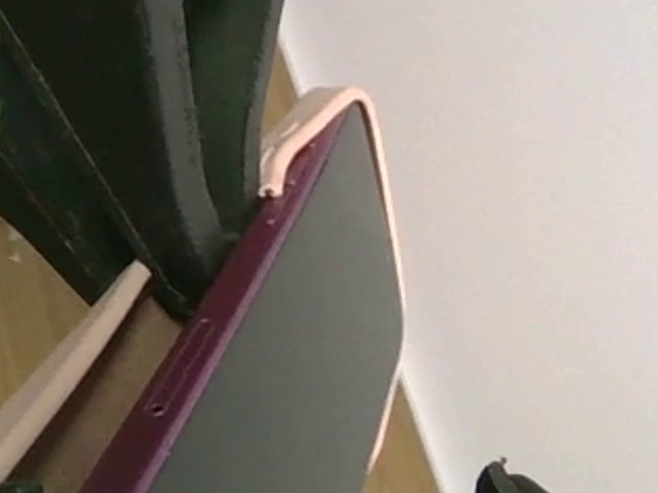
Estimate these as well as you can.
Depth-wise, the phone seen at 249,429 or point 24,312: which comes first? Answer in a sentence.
Comparing the phone seen at 249,429 and point 24,312, the smaller distance from the camera belongs to the phone seen at 249,429.
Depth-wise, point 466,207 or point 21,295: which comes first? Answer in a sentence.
Comparing point 466,207 and point 21,295, the smaller distance from the camera belongs to point 21,295.
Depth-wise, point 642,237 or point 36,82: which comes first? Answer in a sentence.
Comparing point 642,237 and point 36,82, the smaller distance from the camera belongs to point 36,82.
